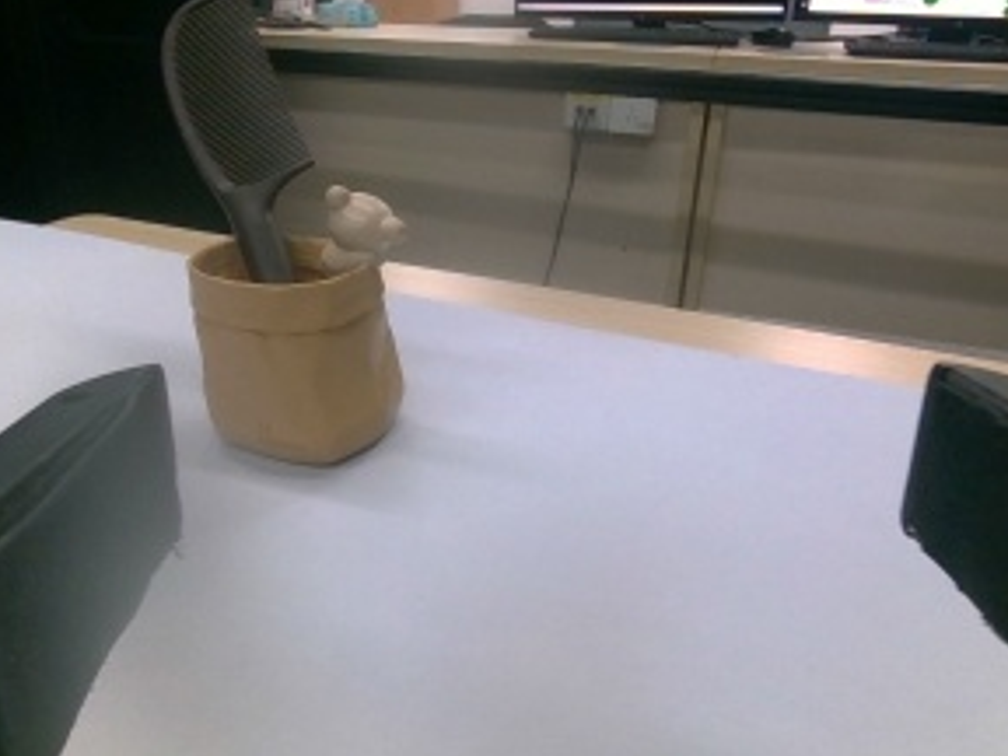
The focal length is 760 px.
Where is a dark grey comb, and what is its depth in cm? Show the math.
Position in the image: (246, 152)
Opposite edges: (193, 157), (291, 119)
Size in pixels = sqrt((291 - 193)^2 + (157 - 119)^2) = 105 px
Actual size: about 4.6 cm
Distance from the camera = focal length * actual size / size in pixels = 760 * 4.6 / 105 = 33.3 cm
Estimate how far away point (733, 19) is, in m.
1.634
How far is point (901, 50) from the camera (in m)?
1.344
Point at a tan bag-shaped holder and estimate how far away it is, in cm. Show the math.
Position in the image: (306, 383)
Opposite edges: (204, 361), (388, 336)
Size in pixels = sqrt((388 - 204)^2 + (361 - 336)^2) = 186 px
Actual size: about 7.4 cm
Distance from the camera = focal length * actual size / size in pixels = 760 * 7.4 / 186 = 30.2 cm
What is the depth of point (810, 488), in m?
0.297
